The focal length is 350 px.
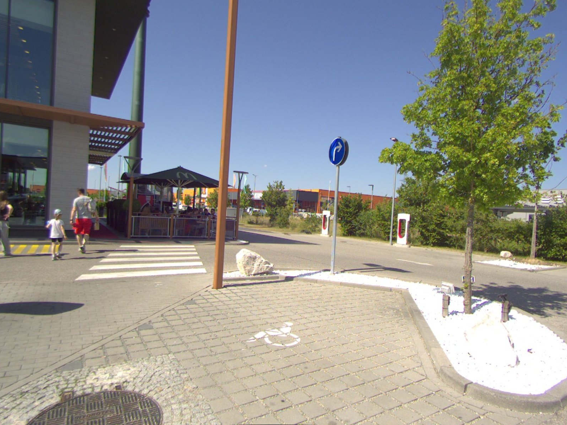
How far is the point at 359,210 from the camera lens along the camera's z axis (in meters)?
26.7

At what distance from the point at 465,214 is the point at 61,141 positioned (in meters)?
12.6

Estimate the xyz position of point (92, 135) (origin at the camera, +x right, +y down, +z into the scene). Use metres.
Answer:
(-7.97, -3.08, 14.40)

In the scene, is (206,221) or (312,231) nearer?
(206,221)

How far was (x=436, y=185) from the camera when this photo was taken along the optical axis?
17.5ft

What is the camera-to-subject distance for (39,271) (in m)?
6.75

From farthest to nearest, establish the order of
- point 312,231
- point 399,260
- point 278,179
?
point 278,179
point 312,231
point 399,260

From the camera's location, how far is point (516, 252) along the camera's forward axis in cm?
1745

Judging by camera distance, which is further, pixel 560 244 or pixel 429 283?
pixel 560 244

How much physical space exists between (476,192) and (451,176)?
0.37 meters

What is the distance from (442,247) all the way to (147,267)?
50.9 ft

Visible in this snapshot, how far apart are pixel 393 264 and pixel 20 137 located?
12922 millimetres

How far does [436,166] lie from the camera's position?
5460 mm

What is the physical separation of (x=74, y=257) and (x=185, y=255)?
2.69m

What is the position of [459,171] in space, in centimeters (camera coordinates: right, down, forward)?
(243, -54, 488)

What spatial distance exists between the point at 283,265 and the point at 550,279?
7.21 meters

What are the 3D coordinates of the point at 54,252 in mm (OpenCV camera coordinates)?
(-5438, 919, 8137)

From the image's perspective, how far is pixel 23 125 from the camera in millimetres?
11706

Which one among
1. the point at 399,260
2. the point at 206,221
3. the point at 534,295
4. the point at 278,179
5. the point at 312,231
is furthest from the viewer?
the point at 278,179

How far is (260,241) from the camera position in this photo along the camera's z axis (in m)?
15.2

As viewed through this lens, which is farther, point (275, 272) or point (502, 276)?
point (502, 276)

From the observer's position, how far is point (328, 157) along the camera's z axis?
814cm

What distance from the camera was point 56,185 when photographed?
1192 cm
